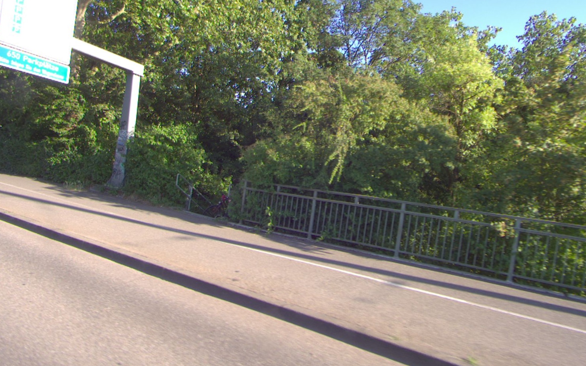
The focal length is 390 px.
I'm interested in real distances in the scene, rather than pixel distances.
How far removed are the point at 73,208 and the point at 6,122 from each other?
1293 cm

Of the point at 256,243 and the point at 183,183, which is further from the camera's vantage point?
the point at 183,183

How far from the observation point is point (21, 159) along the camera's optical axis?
55.3ft

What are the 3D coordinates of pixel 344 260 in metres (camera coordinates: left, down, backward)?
(-1.00, 1.44, -7.52)

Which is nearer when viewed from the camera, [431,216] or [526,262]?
[526,262]

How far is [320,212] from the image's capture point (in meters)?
9.53

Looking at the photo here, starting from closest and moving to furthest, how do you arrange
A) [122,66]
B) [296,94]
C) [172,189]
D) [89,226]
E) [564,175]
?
[564,175], [89,226], [296,94], [172,189], [122,66]

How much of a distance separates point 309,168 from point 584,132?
19.9 feet

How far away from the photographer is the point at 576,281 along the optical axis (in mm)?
6897

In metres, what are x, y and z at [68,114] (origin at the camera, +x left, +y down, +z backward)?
(9.17, -2.69, -16.17)

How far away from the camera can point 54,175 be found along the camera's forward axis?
15319 mm

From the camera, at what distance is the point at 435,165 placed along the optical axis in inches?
345

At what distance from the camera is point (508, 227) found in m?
7.26

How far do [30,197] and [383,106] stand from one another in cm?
973

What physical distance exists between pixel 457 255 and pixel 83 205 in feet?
31.2

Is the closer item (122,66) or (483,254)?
(483,254)

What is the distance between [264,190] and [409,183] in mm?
3725

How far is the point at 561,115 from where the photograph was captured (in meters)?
7.90

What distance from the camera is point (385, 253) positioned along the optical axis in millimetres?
8777

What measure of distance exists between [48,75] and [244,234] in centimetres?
757

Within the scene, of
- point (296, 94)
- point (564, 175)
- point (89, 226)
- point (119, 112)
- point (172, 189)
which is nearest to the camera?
point (564, 175)

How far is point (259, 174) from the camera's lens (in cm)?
1013

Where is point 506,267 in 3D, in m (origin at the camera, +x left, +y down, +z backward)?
(-4.05, 1.54, -7.35)
